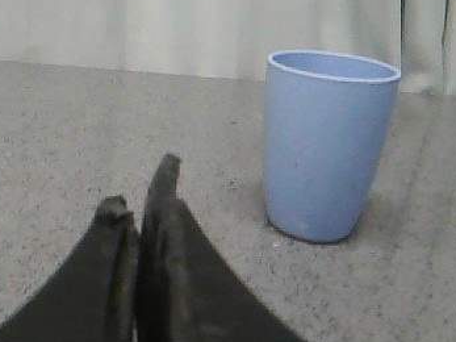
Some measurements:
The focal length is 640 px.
The longest measurement of the blue cup is around 4.8 inches.
The real-world width of the blue cup is close to 2.6 inches.
The blue cup is at a depth of 14.2 inches.
